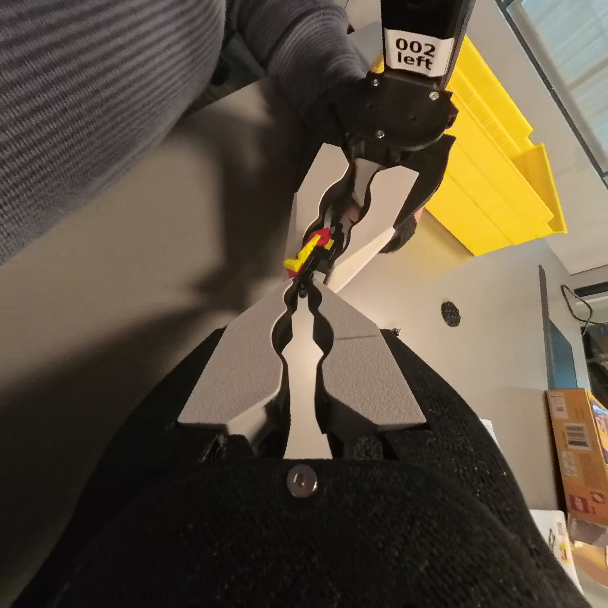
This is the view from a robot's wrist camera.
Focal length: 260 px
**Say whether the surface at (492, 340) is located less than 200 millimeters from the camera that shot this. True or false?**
false

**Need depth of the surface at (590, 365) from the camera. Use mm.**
2835 millimeters

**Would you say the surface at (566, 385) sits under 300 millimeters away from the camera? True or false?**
false

